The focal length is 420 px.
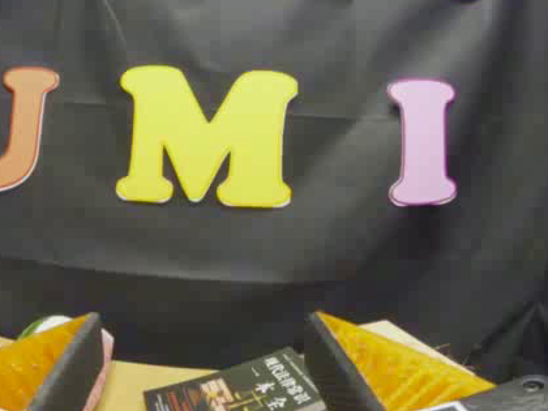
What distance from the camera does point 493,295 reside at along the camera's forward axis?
0.94 meters

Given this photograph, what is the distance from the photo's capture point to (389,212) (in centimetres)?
88.2

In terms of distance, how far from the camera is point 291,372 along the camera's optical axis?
60.3cm

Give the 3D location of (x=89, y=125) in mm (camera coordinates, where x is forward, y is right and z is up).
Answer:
(783, -375, 177)

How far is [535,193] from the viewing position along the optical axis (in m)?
0.91

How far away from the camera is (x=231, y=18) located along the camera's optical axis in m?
0.78

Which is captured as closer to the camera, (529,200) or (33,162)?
(33,162)

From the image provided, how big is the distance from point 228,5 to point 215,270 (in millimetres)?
632

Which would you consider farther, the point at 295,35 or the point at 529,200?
the point at 529,200

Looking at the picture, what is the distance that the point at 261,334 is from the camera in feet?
2.88

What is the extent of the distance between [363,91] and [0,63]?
805mm

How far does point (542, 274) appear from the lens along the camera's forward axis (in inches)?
37.14

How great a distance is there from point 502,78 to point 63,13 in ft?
3.45

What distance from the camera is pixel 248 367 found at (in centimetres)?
64.0

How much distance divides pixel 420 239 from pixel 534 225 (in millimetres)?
336

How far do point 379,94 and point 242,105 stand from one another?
29.6cm

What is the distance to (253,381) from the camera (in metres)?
0.60

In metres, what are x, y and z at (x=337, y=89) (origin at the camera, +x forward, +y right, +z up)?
(0.838, 0.136, 0.271)

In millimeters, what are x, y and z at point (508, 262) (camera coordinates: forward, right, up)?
(931, 588, -192)

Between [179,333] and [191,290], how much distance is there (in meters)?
0.12

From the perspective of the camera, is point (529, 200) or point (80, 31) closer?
point (80, 31)
